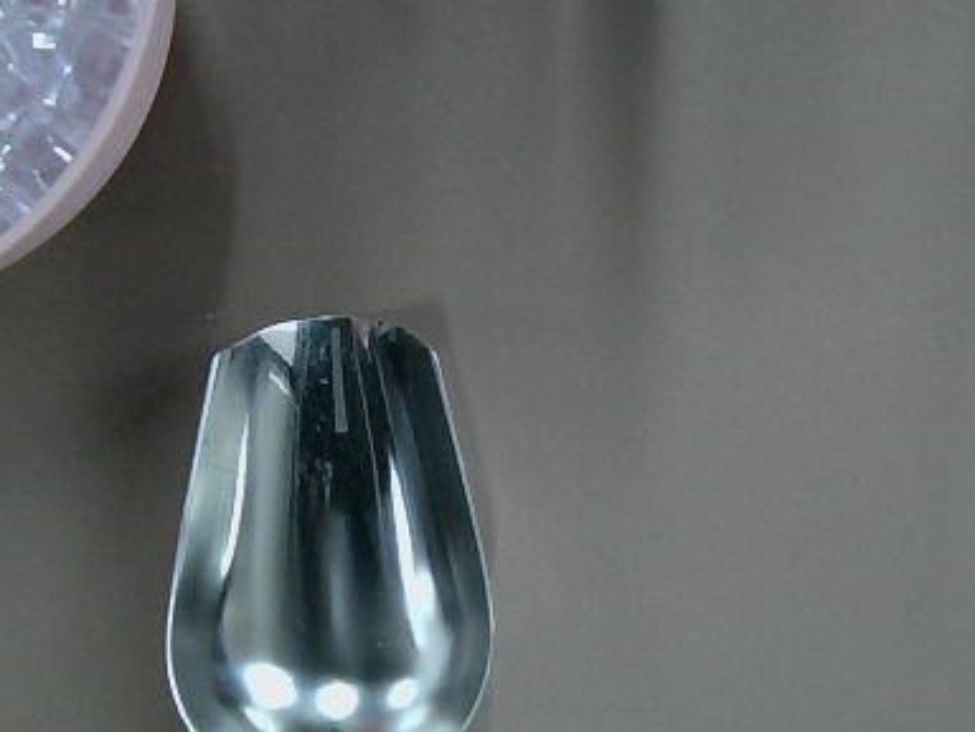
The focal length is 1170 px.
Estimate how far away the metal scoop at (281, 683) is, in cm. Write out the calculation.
Physical span ≈ 9.0 cm
Edge pixels: (171, 673), (475, 701)
Span in the image = √((475 − 171)² + (701 − 673)²) = 305 px
Distance = focal length × physical span / span in the image = 1170 × 9.0 / 305 = 34.5 cm
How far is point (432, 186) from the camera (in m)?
0.376
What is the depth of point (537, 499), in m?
0.387
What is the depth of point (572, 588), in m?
0.388
